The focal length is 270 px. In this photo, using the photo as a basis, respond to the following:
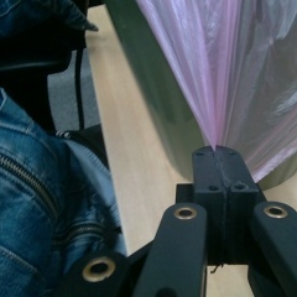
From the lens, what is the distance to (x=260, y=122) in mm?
126

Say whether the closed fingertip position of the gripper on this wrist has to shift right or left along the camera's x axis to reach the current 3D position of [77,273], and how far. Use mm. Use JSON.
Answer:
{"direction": "left", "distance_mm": 41}

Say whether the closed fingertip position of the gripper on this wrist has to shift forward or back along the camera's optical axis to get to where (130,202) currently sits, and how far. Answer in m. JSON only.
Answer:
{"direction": "forward", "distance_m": 0.156}

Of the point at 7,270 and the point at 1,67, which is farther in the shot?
the point at 1,67

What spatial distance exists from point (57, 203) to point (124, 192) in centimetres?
6.2

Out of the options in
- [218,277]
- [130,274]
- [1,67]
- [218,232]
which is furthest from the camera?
[1,67]

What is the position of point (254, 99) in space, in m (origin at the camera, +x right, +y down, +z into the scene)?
(0.050, -0.023, 0.120)

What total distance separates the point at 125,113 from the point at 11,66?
0.20m

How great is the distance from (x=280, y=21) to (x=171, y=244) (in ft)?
0.35

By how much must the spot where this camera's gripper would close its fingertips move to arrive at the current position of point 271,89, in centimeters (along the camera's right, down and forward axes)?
(3.5, -3.6, 1.7)

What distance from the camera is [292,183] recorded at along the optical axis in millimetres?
240

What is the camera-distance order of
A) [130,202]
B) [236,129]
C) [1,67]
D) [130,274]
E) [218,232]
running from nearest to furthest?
[130,274]
[218,232]
[236,129]
[130,202]
[1,67]

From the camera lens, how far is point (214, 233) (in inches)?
3.11

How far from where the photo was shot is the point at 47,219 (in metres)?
0.25

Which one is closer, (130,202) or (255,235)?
(255,235)

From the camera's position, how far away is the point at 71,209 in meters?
0.30

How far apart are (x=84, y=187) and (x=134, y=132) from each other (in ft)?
0.28

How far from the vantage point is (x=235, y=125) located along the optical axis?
0.400 ft

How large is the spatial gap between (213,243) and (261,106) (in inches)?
3.02

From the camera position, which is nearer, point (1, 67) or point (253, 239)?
point (253, 239)

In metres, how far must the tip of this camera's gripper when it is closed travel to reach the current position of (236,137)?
0.03

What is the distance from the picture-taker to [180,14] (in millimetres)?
95

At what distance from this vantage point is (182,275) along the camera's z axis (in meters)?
0.05

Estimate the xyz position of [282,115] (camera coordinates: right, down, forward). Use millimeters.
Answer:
(72, -18, 135)

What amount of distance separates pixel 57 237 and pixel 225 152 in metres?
0.21

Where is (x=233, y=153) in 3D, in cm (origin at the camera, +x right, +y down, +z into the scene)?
(3.5, 0.2, 10.8)

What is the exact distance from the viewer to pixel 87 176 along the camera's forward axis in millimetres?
362
